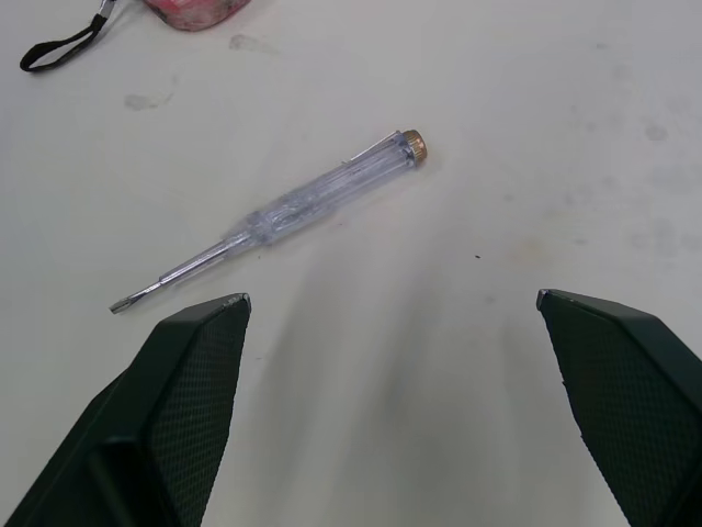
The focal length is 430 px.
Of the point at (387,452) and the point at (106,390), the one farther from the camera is the point at (387,452).
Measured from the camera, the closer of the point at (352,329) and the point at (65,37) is the point at (352,329).
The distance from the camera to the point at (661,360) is sixty-four millimetres.
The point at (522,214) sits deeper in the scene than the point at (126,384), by eighty-nine millimetres.
